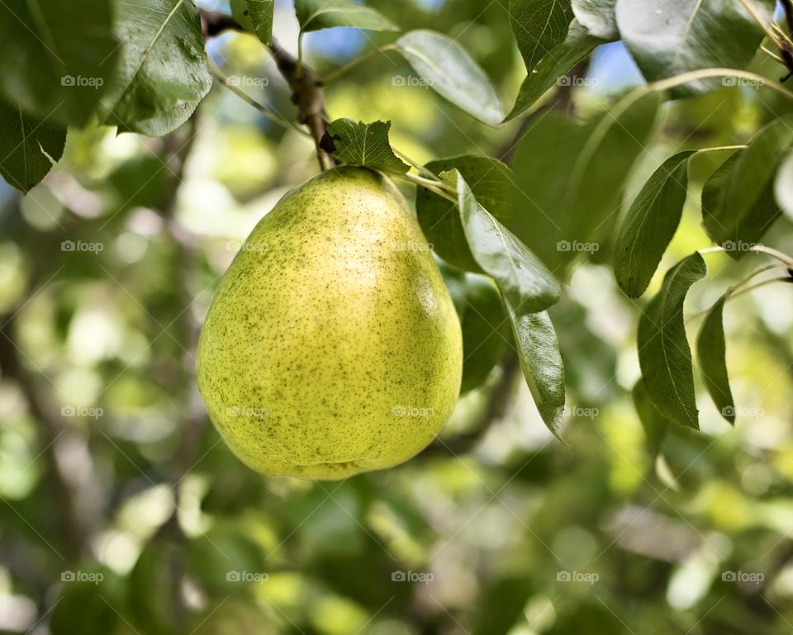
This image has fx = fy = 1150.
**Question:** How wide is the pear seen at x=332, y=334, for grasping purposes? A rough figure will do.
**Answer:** 77 millimetres.

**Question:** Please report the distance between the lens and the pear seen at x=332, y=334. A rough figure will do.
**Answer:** 330 millimetres.

